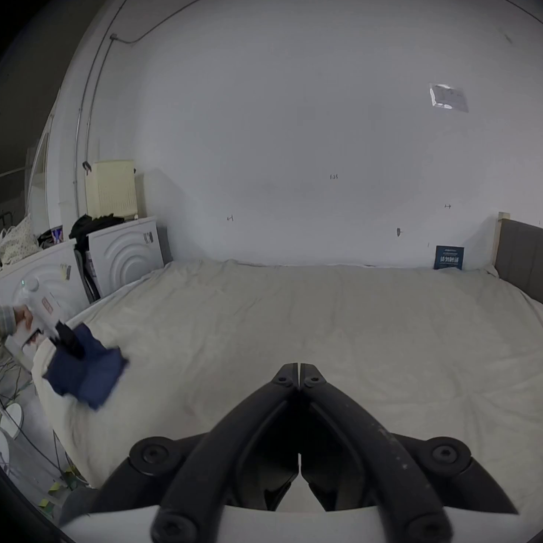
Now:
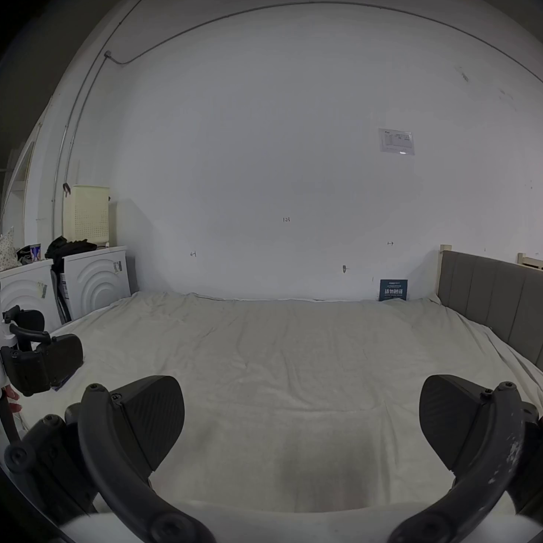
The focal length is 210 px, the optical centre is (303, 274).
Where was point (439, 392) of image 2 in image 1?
on the gripper
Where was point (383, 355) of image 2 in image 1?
[455, 333]
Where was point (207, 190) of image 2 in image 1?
[243, 149]
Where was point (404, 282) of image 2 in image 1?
[461, 250]
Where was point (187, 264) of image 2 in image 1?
[224, 230]
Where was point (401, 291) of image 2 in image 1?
[457, 259]
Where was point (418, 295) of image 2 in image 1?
[474, 265]
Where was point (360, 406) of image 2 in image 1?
[441, 396]
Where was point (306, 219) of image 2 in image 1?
[357, 177]
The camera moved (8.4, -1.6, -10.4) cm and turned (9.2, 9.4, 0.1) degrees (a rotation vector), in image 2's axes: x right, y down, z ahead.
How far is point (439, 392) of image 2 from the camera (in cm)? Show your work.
Match in image 1: it moves with the camera, so can't triangulate
Depth by eye ≈ 6.9 cm
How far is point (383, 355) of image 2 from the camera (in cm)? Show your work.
Match in image 1: (455, 333)
Lens distortion: too large to triangulate
Depth by eye ≈ 59.3 cm
